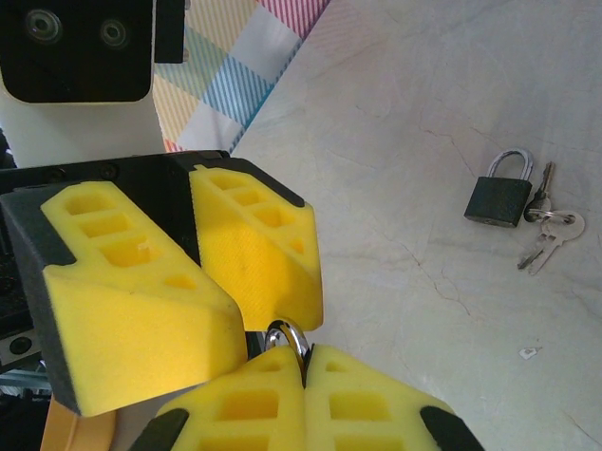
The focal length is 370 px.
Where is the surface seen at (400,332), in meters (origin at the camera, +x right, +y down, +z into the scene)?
(0.069, 0.075, 0.259)

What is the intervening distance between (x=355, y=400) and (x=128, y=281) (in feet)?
0.159

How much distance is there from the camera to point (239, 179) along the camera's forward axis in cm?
12.2

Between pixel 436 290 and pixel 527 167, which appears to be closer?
pixel 527 167

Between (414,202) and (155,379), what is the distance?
252 mm

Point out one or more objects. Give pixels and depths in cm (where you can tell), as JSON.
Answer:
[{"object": "dark padlock", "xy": [499, 199], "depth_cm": 22.6}, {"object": "small metal ring", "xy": [288, 338]}]

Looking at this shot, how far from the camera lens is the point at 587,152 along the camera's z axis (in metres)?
0.209

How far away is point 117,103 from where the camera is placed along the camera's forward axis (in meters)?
0.126

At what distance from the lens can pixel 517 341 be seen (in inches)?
7.94

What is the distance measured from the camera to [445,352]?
0.229m

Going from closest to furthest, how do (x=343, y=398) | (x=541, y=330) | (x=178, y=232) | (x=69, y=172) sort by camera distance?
(x=343, y=398), (x=69, y=172), (x=178, y=232), (x=541, y=330)

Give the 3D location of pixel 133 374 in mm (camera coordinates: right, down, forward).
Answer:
(-33, 30, 73)

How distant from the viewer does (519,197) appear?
21.8 cm

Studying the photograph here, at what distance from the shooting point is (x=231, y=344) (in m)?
0.072

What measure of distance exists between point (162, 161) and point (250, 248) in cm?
5.5

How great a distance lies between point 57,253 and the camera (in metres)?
0.073

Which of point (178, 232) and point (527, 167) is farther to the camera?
point (527, 167)

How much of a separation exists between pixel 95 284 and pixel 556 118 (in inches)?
10.42
